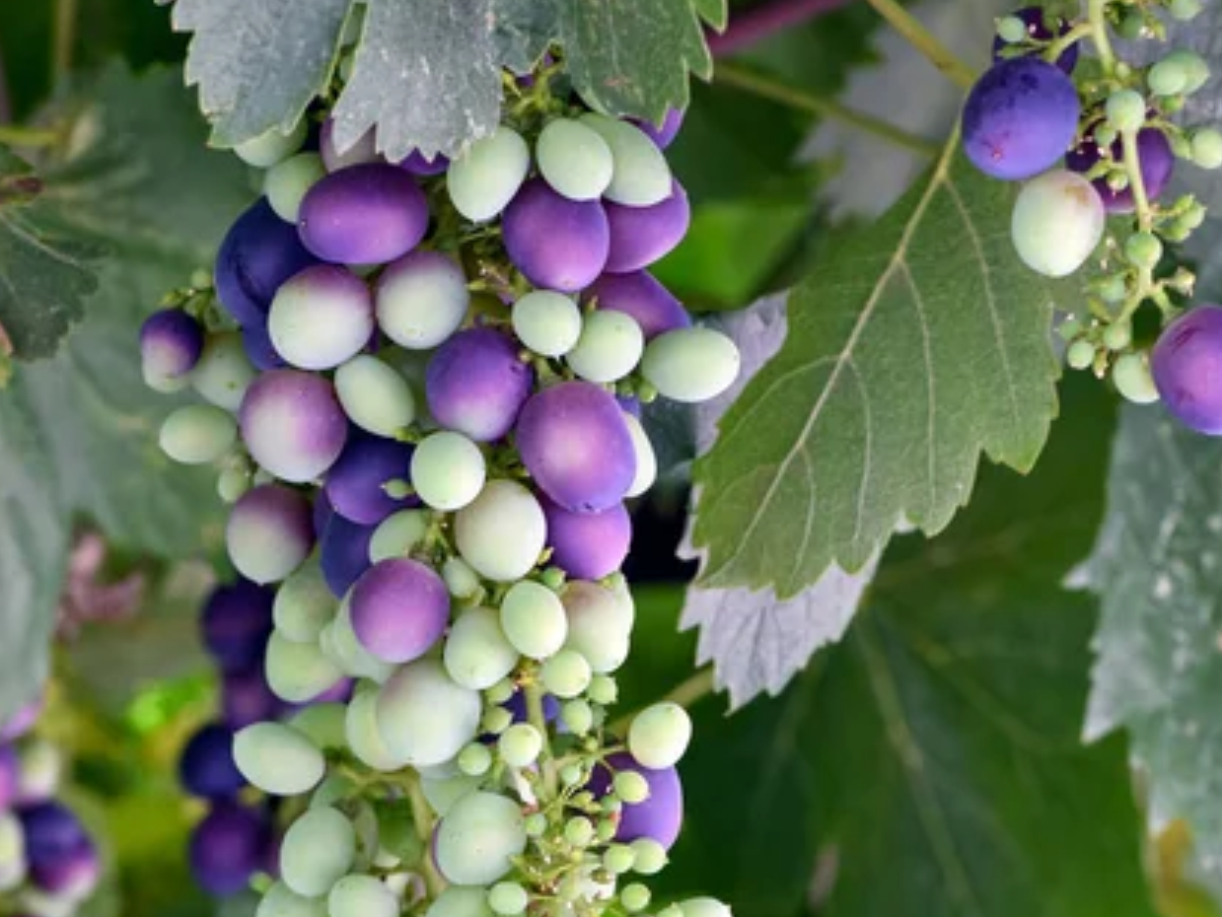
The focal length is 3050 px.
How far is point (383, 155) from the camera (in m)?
0.440
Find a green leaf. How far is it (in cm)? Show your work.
Pixel: (883, 391)
Edges: (735, 581), (1013, 196)
Size in pixels = sqrt((1013 - 735)^2 + (581 - 196)^2) = 475 px
True size ≈ 7.7 cm
Depth = focal length * true size / size in pixels = 3050 * 7.7 / 475 = 49.4 cm
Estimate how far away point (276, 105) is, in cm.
43.8
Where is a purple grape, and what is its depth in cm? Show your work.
Pixel: (365, 214)
Edges: (300, 223), (427, 208)
Size in pixels = sqrt((427 - 300)^2 + (223 - 208)^2) = 128 px
True size ≈ 1.8 cm
Depth = focal length * true size / size in pixels = 3050 * 1.8 / 128 = 42.9 cm
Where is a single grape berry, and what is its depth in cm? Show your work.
Pixel: (1208, 371)
Edges: (1199, 309), (1217, 433)
Size in pixels = sqrt((1217 - 1199)^2 + (433 - 309)^2) = 125 px
True size ≈ 1.8 cm
Depth = focal length * true size / size in pixels = 3050 * 1.8 / 125 = 43.9 cm
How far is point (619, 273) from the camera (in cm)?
44.7
